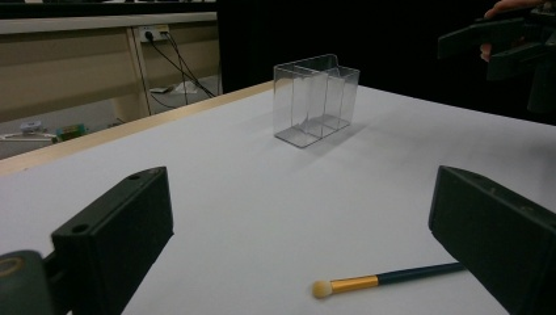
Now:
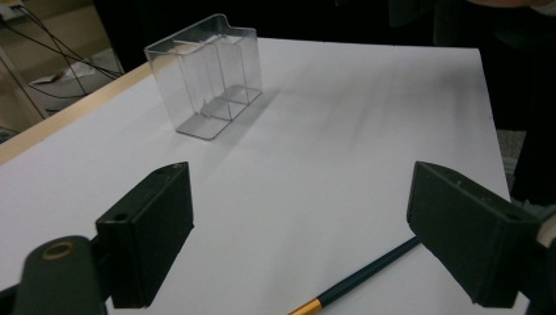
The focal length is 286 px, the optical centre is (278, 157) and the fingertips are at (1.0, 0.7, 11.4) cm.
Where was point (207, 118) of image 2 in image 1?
[302, 132]
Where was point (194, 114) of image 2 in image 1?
[291, 127]
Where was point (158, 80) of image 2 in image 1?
[275, 94]
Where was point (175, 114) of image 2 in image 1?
[277, 124]
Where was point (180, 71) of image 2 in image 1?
[291, 92]
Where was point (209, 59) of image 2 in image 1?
[317, 86]
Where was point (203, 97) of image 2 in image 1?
[303, 116]
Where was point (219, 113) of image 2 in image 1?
[311, 131]
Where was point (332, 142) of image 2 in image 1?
[409, 173]
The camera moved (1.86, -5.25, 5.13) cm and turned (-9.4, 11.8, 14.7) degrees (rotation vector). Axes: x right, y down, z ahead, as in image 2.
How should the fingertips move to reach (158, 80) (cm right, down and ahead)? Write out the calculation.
Same point in image 1: (275, 94)
Lens distortion: small
Without the rotation = (275, 94) rotated by (9.4, -11.8, -14.7) degrees = (190, 51)
Disparity in x = 190 - 158 = 32 px
Pixels from centre = 190 - 278 = -88 px
Depth = (focal length * move right - pixels from centre * move ahead) / disparity = (286 * 1.86 - (-88) * 5.13) / 32 = (531.96 - (-451.44)) / 32 = 983.4 / 32 = 30.7 cm
Right of the camera = (x - centre x) * depth / focal length = (158 - 278) * 30.7 / 286 = -12.9 cm
Down from the camera = (y - centre y) * depth / focal length = (80 - 157) * 30.7 / 286 = -8.3 cm
From the fingertips = (right, down, depth) - fingertips = (-12.9, -8.3, 30.7) - (1.0, 0.7, 11.4) = (-13.9, -9.0, 19.3) cm
Would closing now pinch that exact spot? no
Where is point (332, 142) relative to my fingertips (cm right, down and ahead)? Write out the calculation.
Same point in image 1: (409, 173)
Lens distortion: small
Without the rotation = (409, 173) rotated by (9.4, -11.8, -14.7) degrees = (339, 102)
Disparity in y = 102 - 142 = -40 px
Pixels from centre = 102 - 157 = -55 px
Depth = (focal length * move down - pixels from centre * move ahead) / disparity = (286 * (-5.25) - (-55) * 5.13) / (-40) = (-1501.5 - (-282.15)) / (-40) = -1219.35 / (-40) = 30.5 cm
Right of the camera = (x - centre x) * depth / focal length = (332 - 278) * 30.5 / 286 = 5.8 cm
Down from the camera = (y - centre y) * depth / focal length = (142 - 157) * 30.5 / 286 = -1.6 cm
From the fingertips = (right, down, depth) - fingertips = (5.8, -1.6, 30.5) - (1.0, 0.7, 11.4) = (4.8, -2.3, 19.1) cm
Would closing now pinch that exact spot? no
